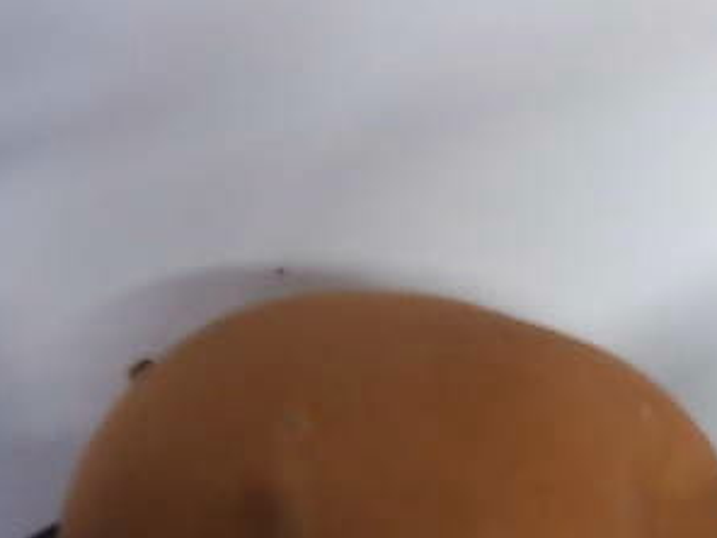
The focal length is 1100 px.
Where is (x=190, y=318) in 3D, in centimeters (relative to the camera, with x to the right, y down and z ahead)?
(-2.2, 0.7, 14.6)

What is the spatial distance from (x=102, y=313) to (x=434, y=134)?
1.94 inches

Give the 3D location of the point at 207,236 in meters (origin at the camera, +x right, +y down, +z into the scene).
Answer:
(-0.020, -0.004, 0.146)

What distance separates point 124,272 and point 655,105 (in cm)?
7.5

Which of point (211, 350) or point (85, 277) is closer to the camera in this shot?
point (211, 350)

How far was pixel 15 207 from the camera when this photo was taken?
0.472 feet

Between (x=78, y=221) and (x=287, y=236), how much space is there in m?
0.026

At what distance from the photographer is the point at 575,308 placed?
0.488 feet

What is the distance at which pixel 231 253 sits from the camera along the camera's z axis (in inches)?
5.77

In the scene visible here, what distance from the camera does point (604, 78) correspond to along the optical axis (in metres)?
0.149

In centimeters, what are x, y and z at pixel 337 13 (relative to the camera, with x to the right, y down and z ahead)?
(-0.3, -3.4, 14.7)

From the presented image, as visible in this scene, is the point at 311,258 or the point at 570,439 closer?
the point at 570,439

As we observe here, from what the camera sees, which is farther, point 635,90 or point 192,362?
point 635,90

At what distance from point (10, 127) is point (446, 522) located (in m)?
0.081

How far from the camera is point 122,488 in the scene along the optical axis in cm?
10.6

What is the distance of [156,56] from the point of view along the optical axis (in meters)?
0.145

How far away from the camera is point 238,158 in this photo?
5.76 inches

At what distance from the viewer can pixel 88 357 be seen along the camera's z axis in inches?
5.69

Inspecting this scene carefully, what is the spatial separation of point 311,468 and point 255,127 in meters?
0.062

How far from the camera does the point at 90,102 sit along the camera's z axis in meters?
0.144
